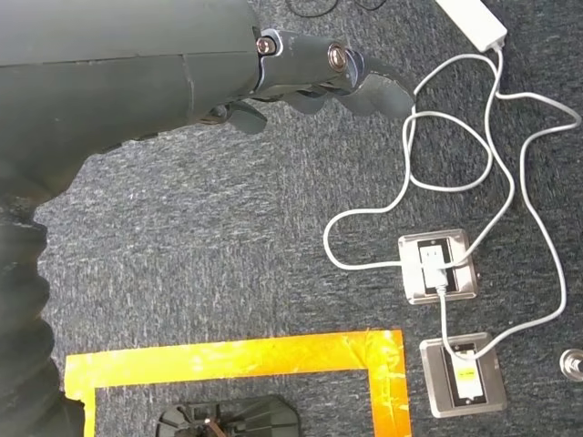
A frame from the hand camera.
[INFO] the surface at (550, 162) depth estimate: 74.6 centimeters
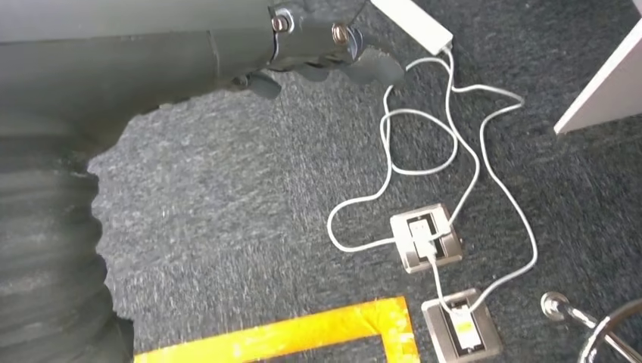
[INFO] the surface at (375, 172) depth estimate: 76.1 centimeters
